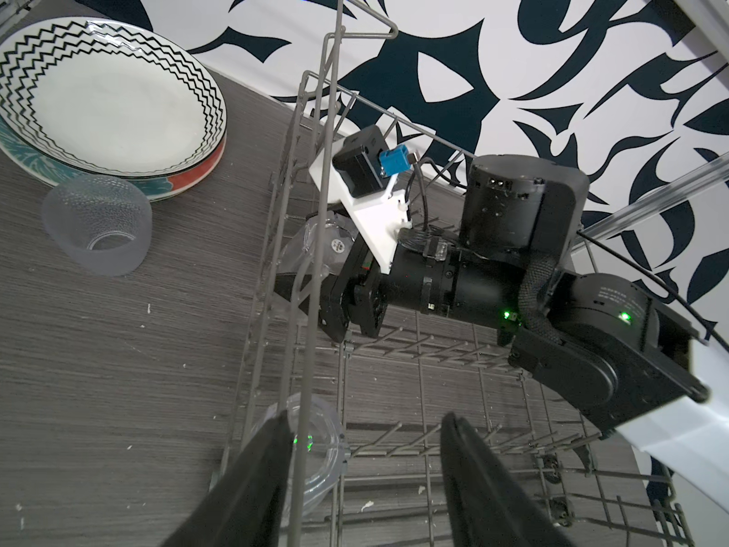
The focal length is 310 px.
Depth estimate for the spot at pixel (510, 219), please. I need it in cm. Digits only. 18.9
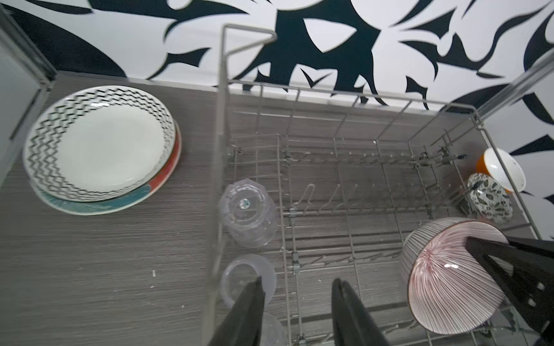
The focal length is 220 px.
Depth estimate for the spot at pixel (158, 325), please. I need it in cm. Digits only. 32.9
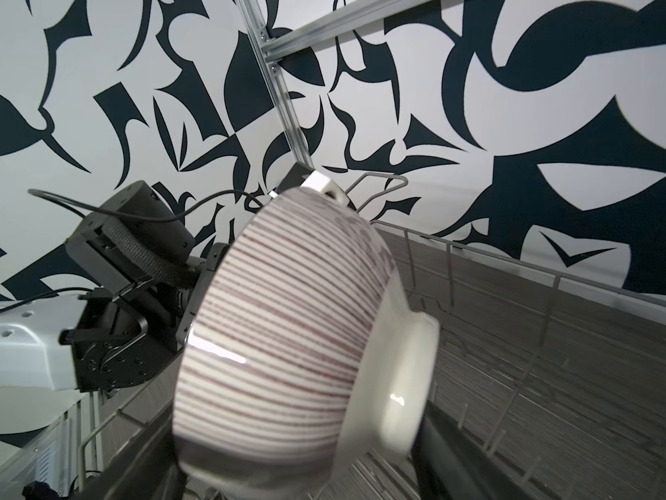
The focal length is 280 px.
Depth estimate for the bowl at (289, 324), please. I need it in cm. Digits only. 6.9
